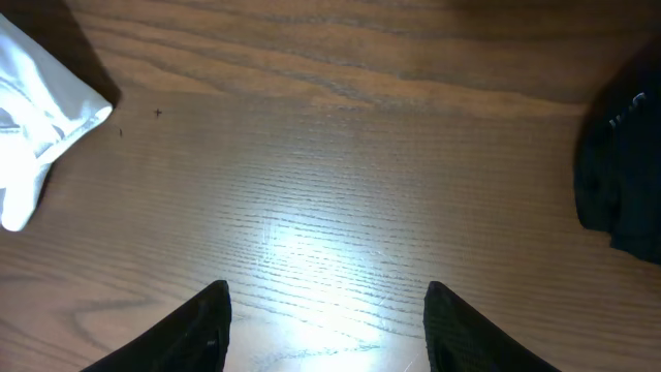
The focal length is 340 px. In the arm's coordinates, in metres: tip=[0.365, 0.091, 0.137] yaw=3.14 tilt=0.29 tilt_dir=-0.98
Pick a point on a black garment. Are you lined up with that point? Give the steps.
Black garment: pixel (618, 159)
Going straight down, the gripper lands at: (363, 195)
Offset right in the picture ~ 0.133 m
Offset up in the picture ~ 0.033 m
Picture right, in the arm's axes = (cos(yaw), sin(yaw)) = (cos(3.14), sin(3.14)) = (-1.000, 0.002)
Picture up, in the arm's axes = (-sin(yaw), cos(yaw)) = (-0.002, -1.000)
Move = offset right * picture right + offset up * picture up = 0.133 * (-1.000, 0.002) + 0.033 * (-0.002, -1.000) = (-0.133, -0.033) m
Goal = tip + move = (0.365, 0.091) + (-0.133, -0.033) = (0.232, 0.058) m
Distance to move = sqrt((-0.133)**2 + (-0.033)**2) = 0.137 m
Lined up (within 0.02 m)? 0.137 >= 0.02, so no
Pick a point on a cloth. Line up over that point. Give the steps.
Cloth: pixel (54, 109)
Going straight down, the gripper lands at: (363, 195)
Offset right in the picture ~ -0.225 m
Offset up in the picture ~ 0.060 m
Picture right, in the arm's axes = (cos(yaw), sin(yaw)) = (cos(3.14), sin(3.14)) = (-1.000, 0.002)
Picture up, in the arm's axes = (-sin(yaw), cos(yaw)) = (-0.002, -1.000)
Move = offset right * picture right + offset up * picture up = -0.225 * (-1.000, 0.002) + 0.060 * (-0.002, -1.000) = (0.225, -0.060) m
Goal = tip + move = (0.365, 0.091) + (0.225, -0.060) = (0.590, 0.031) m
Distance to move = sqrt(0.225**2 + (-0.060)**2) = 0.233 m
Lined up to begin with (within 0.02 m)? 0.233 >= 0.02, so no
